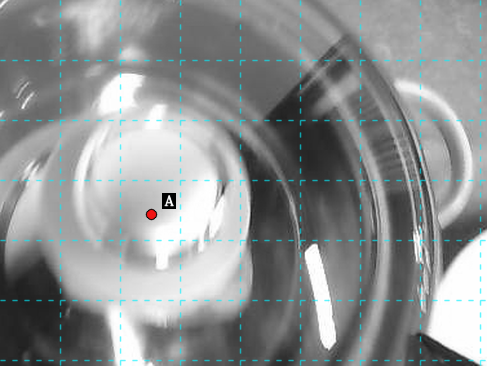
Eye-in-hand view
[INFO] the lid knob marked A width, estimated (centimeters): 3.9
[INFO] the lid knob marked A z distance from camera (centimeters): 17.1
